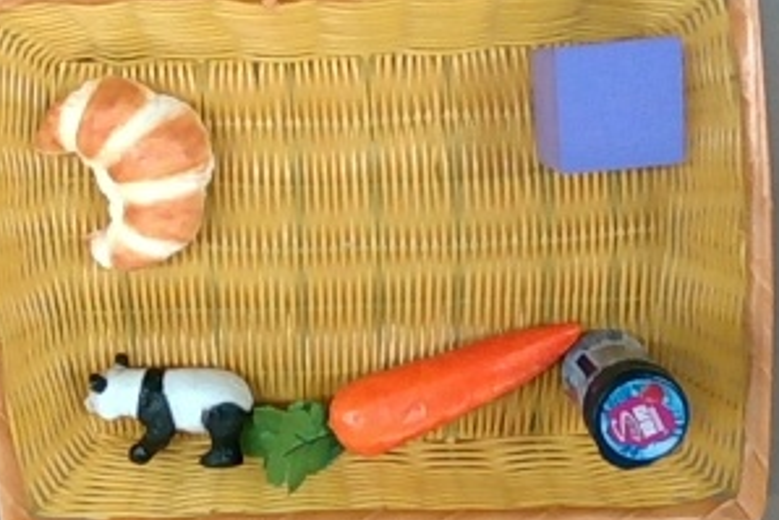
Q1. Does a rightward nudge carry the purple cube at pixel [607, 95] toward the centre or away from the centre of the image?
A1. away from the centre

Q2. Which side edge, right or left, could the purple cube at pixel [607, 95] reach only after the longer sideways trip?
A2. left

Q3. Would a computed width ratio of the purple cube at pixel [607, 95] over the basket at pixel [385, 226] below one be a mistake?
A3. no

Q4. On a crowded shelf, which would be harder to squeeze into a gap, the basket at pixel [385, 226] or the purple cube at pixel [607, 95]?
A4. the basket

